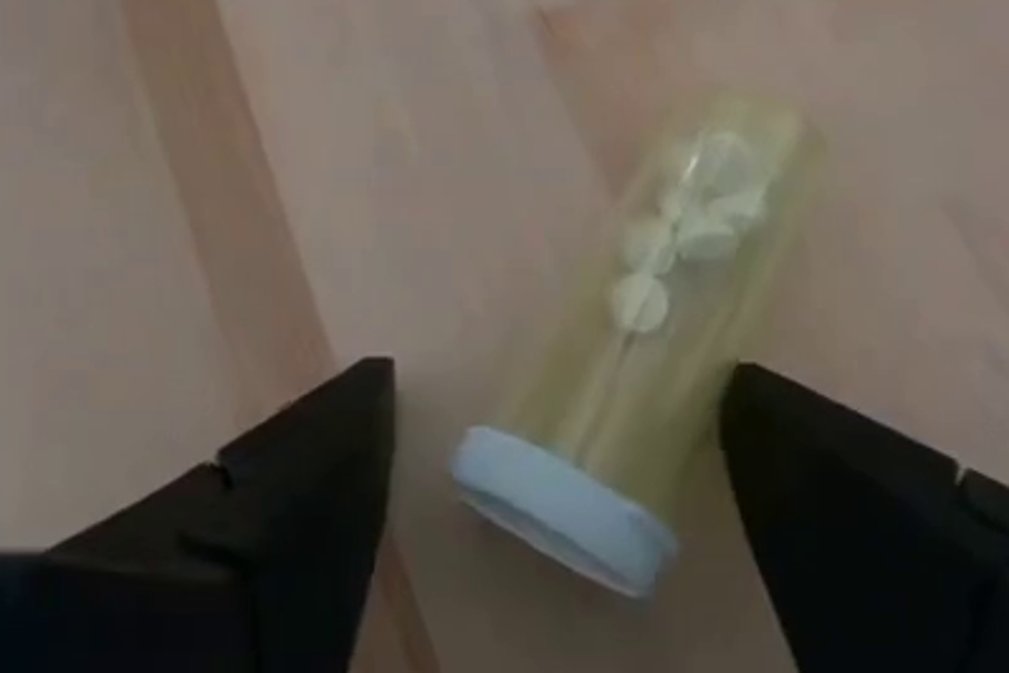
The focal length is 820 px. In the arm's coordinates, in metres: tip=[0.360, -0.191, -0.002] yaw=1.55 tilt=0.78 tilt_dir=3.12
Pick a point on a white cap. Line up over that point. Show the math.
White cap: pixel (565, 507)
Spot straight below the gripper: (575, 408)
Error right in the image ≈ -0.003 m
Error up in the image ≈ -0.014 m
Image right, in the arm's axes = (cos(yaw), sin(yaw)) = (cos(1.55), sin(1.55)) = (0.021, 1.000)
Image up, in the arm's axes = (-sin(yaw), cos(yaw)) = (-1.000, 0.021)
Move = error right × image right + error up × image up = -0.003 × (0.021, 1.000) + (-0.014) × (-1.000, 0.021) = (0.014, -0.003) m
New position = tip + move = (0.360, -0.191) + (0.014, -0.003) = (0.374, -0.194) m
Distance to move = √(0.014² + (-0.003)²) = 0.014 m
Lined up before moving (within 0.02 m)? 0.014 < 0.02, so yes
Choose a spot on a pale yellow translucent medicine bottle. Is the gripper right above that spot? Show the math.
Pale yellow translucent medicine bottle: pixel (658, 350)
Spot straight below the gripper: (575, 408)
Error right in the image ≈ 0.011 m
Error up in the image ≈ 0.007 m
Image right, in the arm's axes = (cos(yaw), sin(yaw)) = (cos(1.55), sin(1.55)) = (0.021, 1.000)
Image up, in the arm's axes = (-sin(yaw), cos(yaw)) = (-1.000, 0.021)
Move = error right × image right + error up × image up = 0.011 × (0.021, 1.000) + 0.007 × (-1.000, 0.021) = (-0.007, 0.011) m
New position = tip + move = (0.360, -0.191) + (-0.007, 0.011) = (0.353, -0.180) m
Distance to move = √((-0.007)² + 0.011²) = 0.013 m
Lined up (within 0.02 m)? 0.013 < 0.02, so yes
